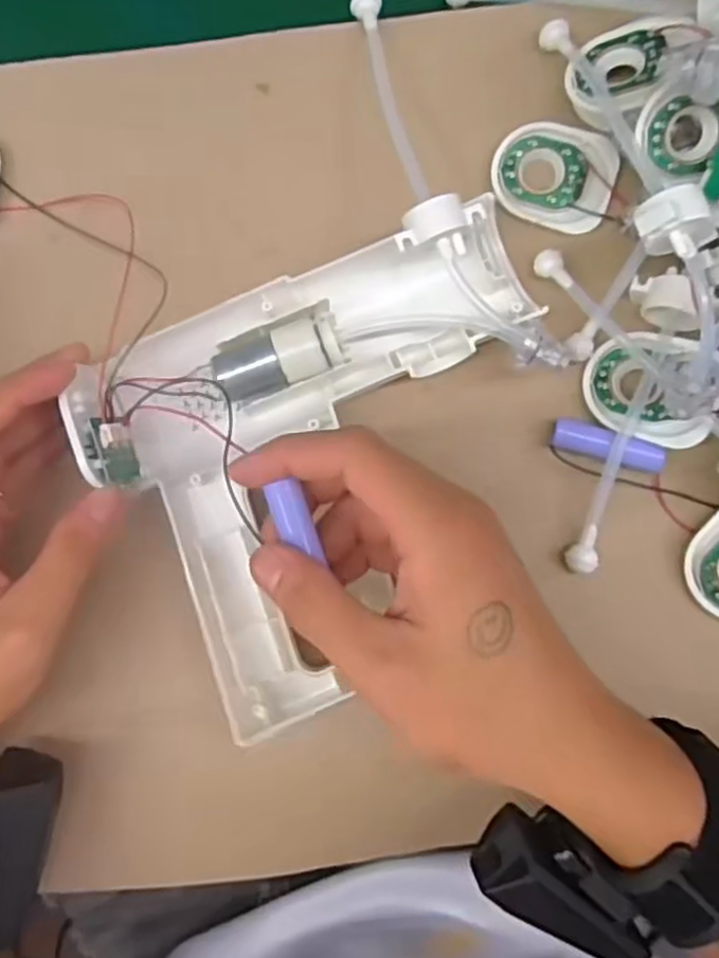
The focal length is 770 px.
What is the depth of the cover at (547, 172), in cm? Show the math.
Edge pixels: (492, 158), (612, 193)
True size ≈ 6.1 cm
Size in pixels = √((612 - 492)² + (193 - 158)²) = 125 px
Depth = focal length · true size / size in pixels = 770 · 6.1 / 125 = 37.6 cm
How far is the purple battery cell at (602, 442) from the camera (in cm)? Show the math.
Edge pixels: (551, 432), (666, 463)
True size ≈ 5.5 cm
Size in pixels = √((666 - 551)² + (463 - 432)²) = 119 px
Depth = focal length · true size / size in pixels = 770 · 5.5 / 119 = 35.6 cm
